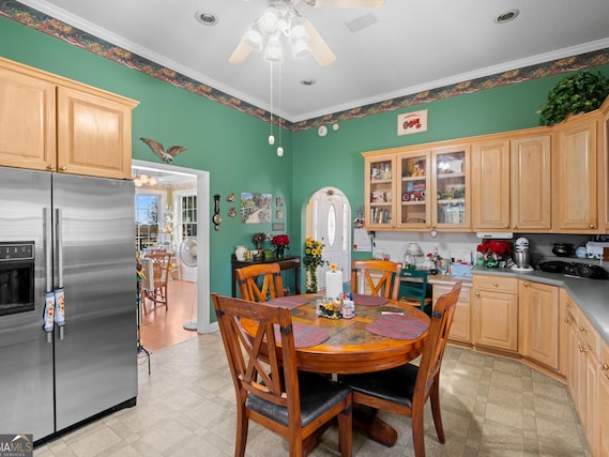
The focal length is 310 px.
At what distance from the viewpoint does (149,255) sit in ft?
18.9

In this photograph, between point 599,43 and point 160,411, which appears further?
point 599,43

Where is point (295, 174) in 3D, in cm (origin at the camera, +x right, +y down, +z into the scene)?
(-15, -93, 537)

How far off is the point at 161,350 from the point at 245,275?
170 cm

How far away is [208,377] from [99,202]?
1769 millimetres

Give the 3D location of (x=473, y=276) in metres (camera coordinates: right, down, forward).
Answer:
(1.80, 0.51, 3.28)

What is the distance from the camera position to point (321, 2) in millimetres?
1943

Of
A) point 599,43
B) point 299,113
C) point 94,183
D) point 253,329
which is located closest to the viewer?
point 253,329

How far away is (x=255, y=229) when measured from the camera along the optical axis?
470 centimetres

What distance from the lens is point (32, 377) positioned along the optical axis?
1894 millimetres

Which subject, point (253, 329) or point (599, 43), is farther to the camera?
point (599, 43)

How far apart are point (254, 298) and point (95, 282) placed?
1.18 metres

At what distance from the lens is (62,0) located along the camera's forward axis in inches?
99.6

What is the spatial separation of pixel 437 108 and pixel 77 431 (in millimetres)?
4782

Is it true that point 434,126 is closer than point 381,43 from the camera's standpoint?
No

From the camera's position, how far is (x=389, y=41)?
3078 millimetres

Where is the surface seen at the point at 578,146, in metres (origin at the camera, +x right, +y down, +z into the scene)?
(2.52, -0.76, 2.82)

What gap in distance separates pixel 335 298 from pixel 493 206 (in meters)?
2.38

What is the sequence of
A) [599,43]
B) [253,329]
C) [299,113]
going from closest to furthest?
[253,329] < [599,43] < [299,113]

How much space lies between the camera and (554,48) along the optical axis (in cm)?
320

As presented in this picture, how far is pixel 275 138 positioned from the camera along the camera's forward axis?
504 centimetres

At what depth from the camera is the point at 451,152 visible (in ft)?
12.0

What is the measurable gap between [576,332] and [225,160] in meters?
3.99
